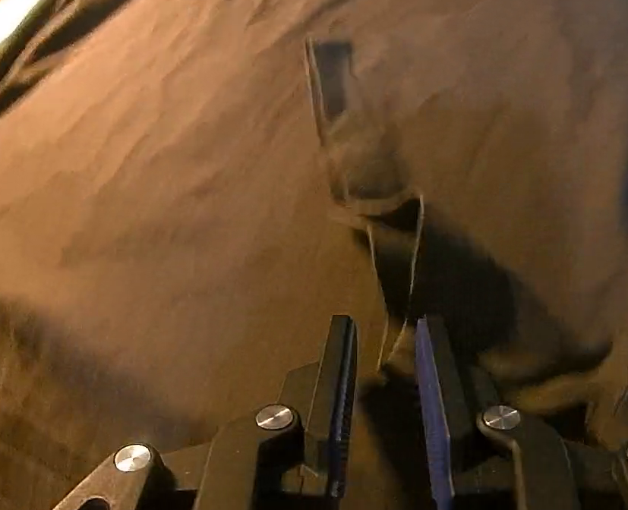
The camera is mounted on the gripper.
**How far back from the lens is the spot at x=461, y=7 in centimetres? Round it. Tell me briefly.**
The depth is 21 cm.

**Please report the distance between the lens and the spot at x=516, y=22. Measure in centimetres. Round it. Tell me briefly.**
Roughly 18 cm from the viewpoint.

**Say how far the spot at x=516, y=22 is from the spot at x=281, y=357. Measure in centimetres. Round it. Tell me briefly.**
The distance is about 18 cm.

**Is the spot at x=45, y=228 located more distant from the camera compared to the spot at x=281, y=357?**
Yes

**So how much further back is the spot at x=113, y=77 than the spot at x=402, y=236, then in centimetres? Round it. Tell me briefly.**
Approximately 11 cm.

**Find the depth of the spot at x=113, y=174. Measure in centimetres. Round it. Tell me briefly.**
20 cm from the camera.

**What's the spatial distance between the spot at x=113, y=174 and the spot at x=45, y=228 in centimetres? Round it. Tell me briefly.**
Straight line: 4 cm.

